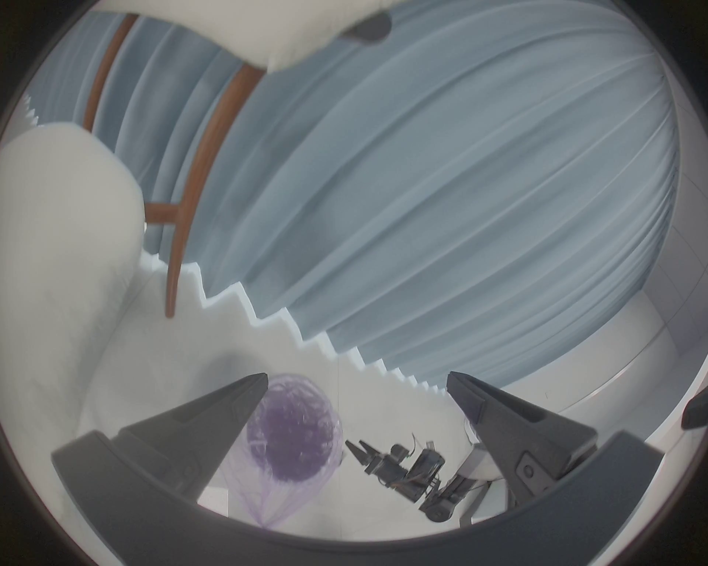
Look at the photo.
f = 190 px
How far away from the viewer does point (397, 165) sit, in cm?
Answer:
35 cm or so.
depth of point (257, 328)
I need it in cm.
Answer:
Estimated at 64 cm.
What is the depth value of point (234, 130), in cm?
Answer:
Depth: 26 cm.
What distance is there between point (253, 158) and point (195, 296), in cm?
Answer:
46 cm or so.
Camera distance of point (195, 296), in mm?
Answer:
About 509 mm from the camera.
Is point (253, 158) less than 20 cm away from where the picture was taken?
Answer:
No.
